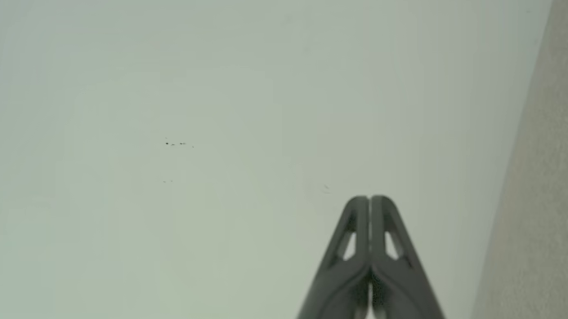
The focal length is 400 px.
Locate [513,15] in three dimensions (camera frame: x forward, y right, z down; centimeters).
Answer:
(48.7, 30.0, -19.4)

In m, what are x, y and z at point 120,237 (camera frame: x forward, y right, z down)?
(0.891, -0.331, 0.161)

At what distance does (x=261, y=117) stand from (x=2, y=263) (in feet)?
2.50

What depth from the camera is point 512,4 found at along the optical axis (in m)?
0.48

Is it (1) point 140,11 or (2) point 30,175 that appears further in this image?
(2) point 30,175

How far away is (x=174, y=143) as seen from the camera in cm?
73.3

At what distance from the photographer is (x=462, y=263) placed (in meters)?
0.73

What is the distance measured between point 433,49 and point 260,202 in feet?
1.35

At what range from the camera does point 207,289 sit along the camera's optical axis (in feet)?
3.07

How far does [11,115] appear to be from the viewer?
776mm

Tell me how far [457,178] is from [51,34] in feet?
2.19

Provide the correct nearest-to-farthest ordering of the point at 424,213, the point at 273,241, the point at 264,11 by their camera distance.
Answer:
1. the point at 264,11
2. the point at 424,213
3. the point at 273,241

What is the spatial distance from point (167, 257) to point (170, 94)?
15.15 inches

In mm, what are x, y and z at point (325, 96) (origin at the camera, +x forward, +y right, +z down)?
(619, 64, -97)

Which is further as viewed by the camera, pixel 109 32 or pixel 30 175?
pixel 30 175

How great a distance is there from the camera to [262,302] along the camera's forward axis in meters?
0.93

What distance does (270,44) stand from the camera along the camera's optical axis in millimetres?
597

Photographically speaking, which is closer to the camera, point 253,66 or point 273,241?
point 253,66

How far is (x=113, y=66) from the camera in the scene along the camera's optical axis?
0.68 meters

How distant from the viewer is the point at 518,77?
1.726ft

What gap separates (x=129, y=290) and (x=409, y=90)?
790mm

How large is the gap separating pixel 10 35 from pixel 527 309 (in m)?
0.80

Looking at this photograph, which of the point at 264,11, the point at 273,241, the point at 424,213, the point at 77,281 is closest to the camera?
the point at 264,11
